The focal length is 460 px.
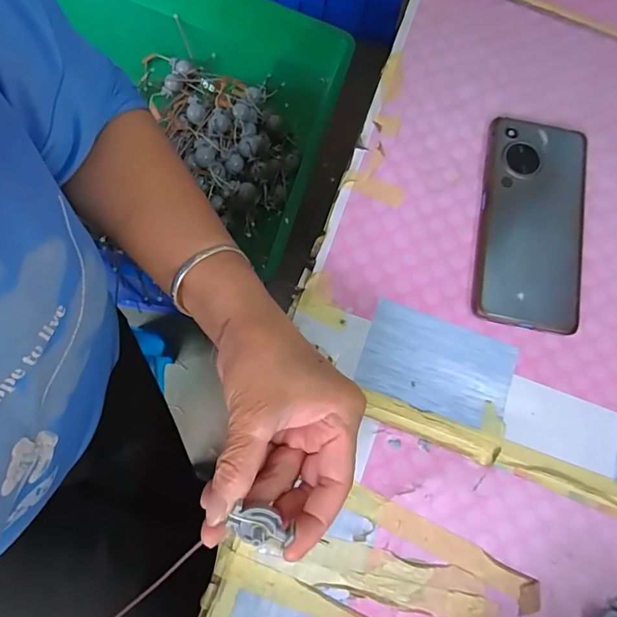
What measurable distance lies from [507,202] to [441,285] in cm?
8.4

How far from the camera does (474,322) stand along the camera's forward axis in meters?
0.344

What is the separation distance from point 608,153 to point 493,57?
123 mm

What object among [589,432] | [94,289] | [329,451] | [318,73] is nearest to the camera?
[329,451]

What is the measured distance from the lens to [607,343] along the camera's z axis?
35.1 cm

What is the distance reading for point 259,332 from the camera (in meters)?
0.266

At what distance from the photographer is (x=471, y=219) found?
361 mm

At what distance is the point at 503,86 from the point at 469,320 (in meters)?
0.206

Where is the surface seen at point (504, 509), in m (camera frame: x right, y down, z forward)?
(0.131, 0.135, 0.317)

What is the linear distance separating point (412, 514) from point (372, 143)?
276 millimetres

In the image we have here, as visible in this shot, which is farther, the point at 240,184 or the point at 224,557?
the point at 240,184

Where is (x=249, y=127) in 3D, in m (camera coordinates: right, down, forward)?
(-0.078, -0.236, 0.588)

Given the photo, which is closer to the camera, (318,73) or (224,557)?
(224,557)

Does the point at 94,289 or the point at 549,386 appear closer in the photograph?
the point at 94,289

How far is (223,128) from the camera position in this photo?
1.901ft

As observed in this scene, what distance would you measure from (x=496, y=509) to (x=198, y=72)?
0.618 m

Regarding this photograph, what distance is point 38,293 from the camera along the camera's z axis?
0.237 meters

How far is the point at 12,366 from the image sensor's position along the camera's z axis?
0.237 m

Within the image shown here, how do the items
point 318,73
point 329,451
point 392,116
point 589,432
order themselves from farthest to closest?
point 318,73, point 392,116, point 589,432, point 329,451

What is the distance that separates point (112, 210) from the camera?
0.312 meters

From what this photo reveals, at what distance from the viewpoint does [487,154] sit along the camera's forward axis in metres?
0.371

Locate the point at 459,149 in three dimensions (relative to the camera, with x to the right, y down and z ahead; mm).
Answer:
(122, -130, 377)

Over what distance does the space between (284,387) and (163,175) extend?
0.180m
